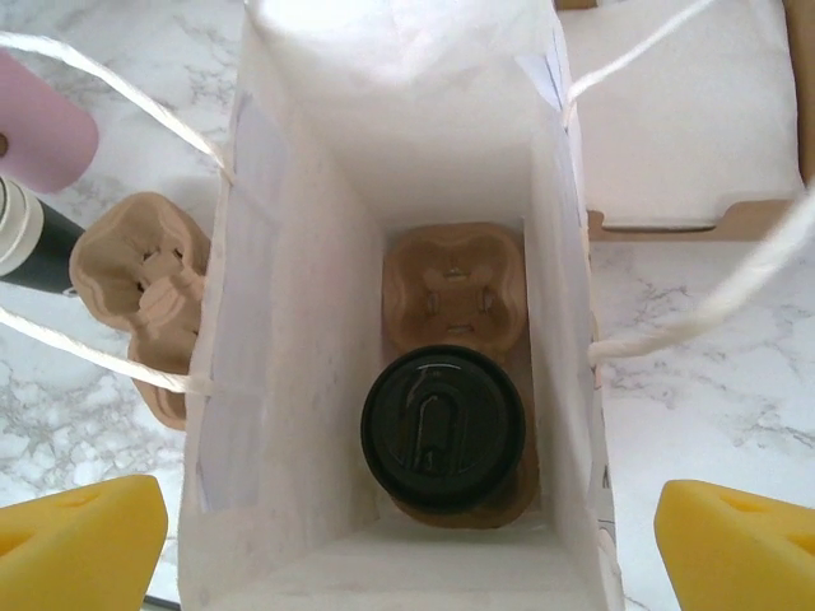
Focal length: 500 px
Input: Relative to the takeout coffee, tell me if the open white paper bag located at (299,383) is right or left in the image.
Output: Left
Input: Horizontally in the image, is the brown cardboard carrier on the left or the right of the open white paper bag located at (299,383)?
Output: Right
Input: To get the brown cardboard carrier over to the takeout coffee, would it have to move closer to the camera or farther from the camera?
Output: Closer
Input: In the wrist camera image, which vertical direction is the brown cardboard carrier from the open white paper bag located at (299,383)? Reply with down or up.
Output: Up
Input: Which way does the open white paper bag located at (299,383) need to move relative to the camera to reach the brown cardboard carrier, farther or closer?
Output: Farther
